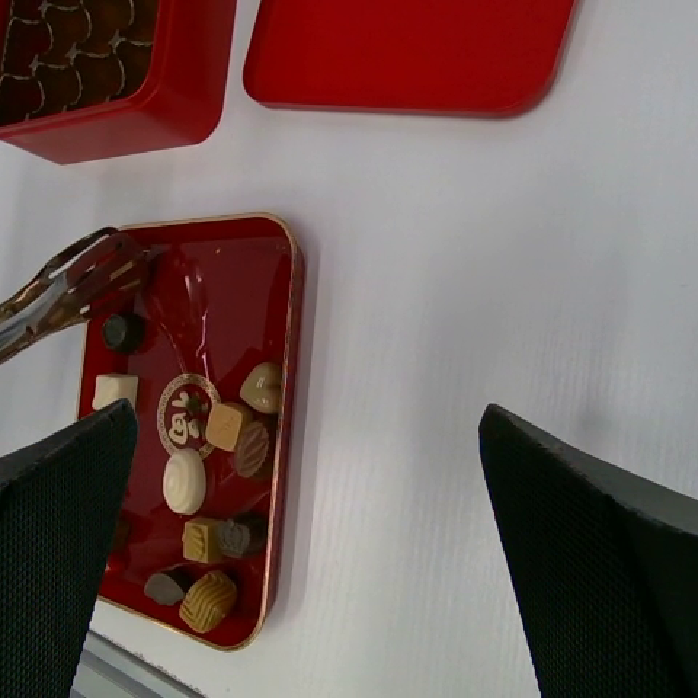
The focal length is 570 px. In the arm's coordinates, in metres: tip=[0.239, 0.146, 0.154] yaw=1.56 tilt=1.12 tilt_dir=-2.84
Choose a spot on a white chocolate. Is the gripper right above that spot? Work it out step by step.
White chocolate: pixel (112, 386)
Going straight down, the gripper lands at: (468, 426)
Offset right in the image ≈ -0.227 m
Offset up in the image ≈ 0.027 m
Image right, in the arm's axes = (cos(yaw), sin(yaw)) = (cos(1.56), sin(1.56)) = (0.011, 1.000)
Image up, in the arm's axes = (-sin(yaw), cos(yaw)) = (-1.000, 0.011)
Move = offset right × image right + offset up × image up = -0.227 × (0.011, 1.000) + 0.027 × (-1.000, 0.011) = (-0.029, -0.227) m
Target = tip + move = (0.239, 0.146) + (-0.029, -0.227) = (0.210, -0.081) m
Length of the move = √((-0.029)² + (-0.227)²) = 0.229 m
Lined up (within 0.02 m)? 0.229 ≥ 0.02, so no
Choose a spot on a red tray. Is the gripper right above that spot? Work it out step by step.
Red tray: pixel (218, 304)
Going straight down, the gripper lands at: (468, 426)
Offset right in the image ≈ -0.150 m
Offset up in the image ≈ 0.074 m
Image right, in the arm's axes = (cos(yaw), sin(yaw)) = (cos(1.56), sin(1.56)) = (0.011, 1.000)
Image up, in the arm's axes = (-sin(yaw), cos(yaw)) = (-1.000, 0.011)
Move = offset right × image right + offset up × image up = -0.150 × (0.011, 1.000) + 0.074 × (-1.000, 0.011) = (-0.076, -0.149) m
Target = tip + move = (0.239, 0.146) + (-0.076, -0.149) = (0.163, -0.003) m
Length of the move = √((-0.076)² + (-0.149)²) = 0.167 m
Lined up (within 0.02 m)? 0.167 ≥ 0.02, so no
